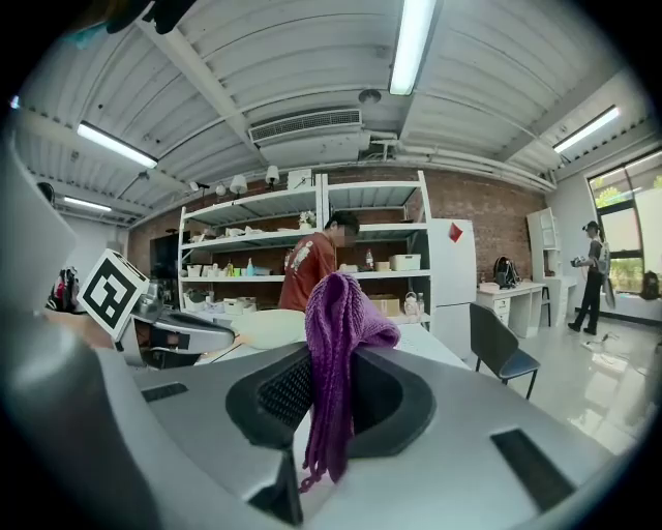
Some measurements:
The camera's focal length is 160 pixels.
Prompt: Please report the distance between the lens and pixel (457,204). Report lengths in feet.
Response: Approximately 6.2ft

Prompt: what is distance of pixel (459,288) to the camera
Report lengths in feet.
Response: Approximately 4.2ft

Prompt: I'd like the distance from the camera to pixel (234,184). Report lengths in feet.
Response: Approximately 5.1ft

Prompt: From this vantage point, how far off is pixel (394,207)? Report lengths in feet.
Response: Approximately 6.3ft

